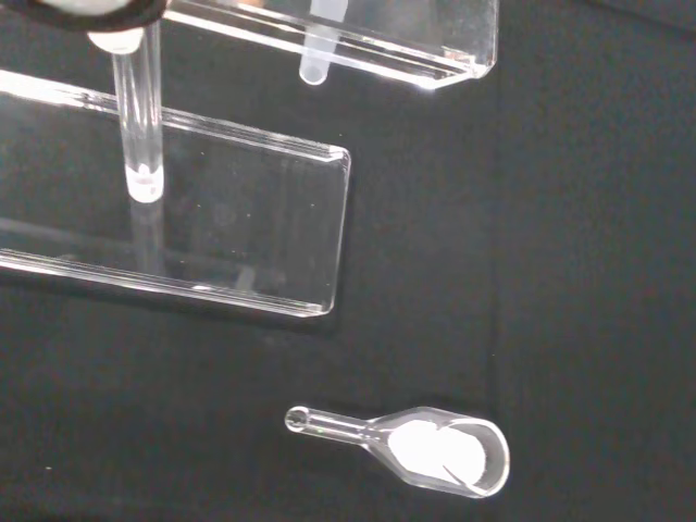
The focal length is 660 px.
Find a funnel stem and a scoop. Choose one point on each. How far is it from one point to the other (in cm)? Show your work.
Funnel stem: pixel (317, 57), depth ≈ 17.0 cm
Scoop: pixel (436, 452), depth ≈ 31.3 cm
Difference in the image plane ≈ 15.0 cm
Depth difference = 31.3 − 17.0 = 14.3 cm
Distance = √(difference in the image plane² + depth difference²) = √(15.0² + 14.3²) = 20.7 cm
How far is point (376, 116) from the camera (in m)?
0.381
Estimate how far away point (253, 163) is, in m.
0.349
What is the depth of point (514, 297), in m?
0.362
